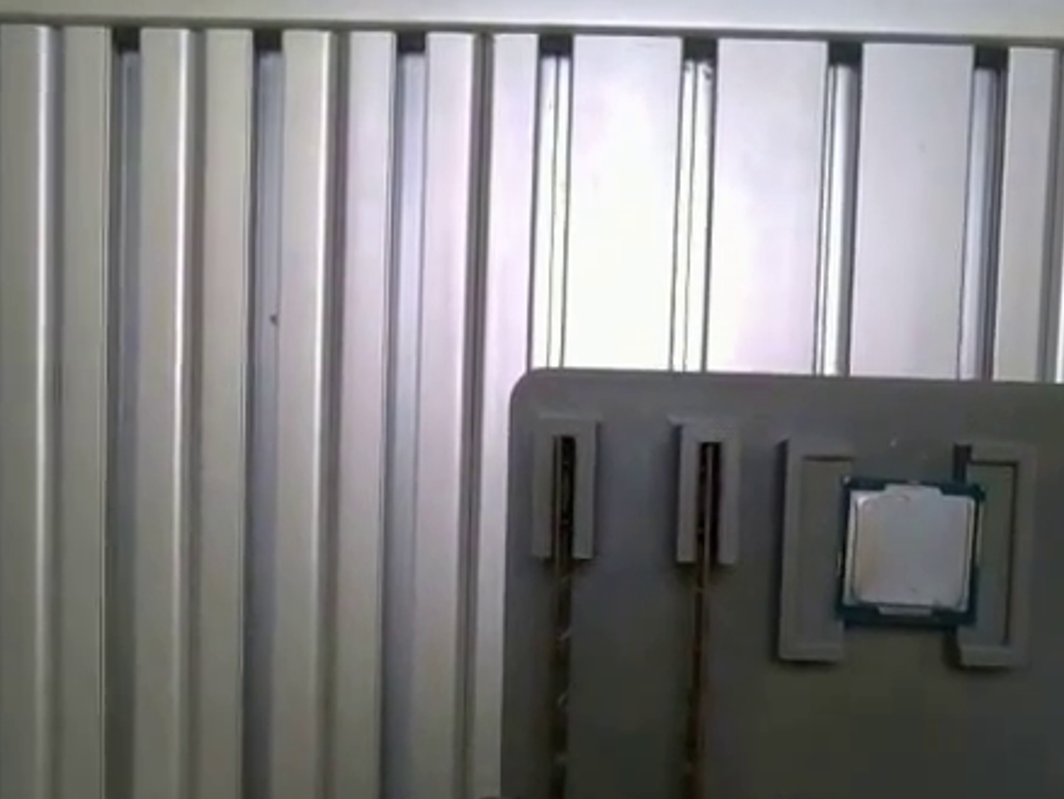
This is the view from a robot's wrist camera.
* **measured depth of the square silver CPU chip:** 24.5cm
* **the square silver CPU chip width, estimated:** 3.4cm
